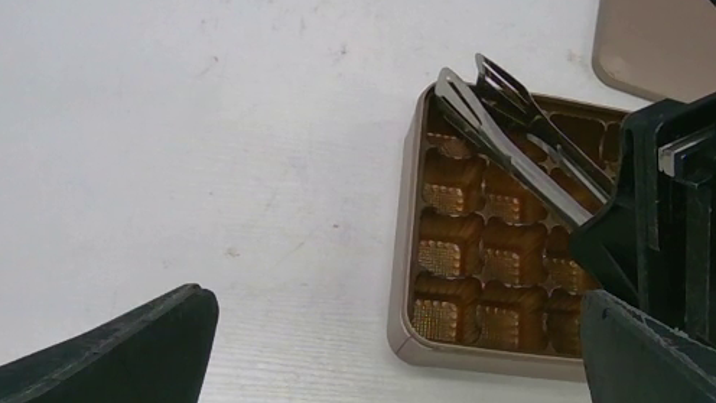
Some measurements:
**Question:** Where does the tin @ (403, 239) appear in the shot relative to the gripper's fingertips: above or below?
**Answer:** above

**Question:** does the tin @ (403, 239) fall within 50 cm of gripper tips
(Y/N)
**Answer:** Y

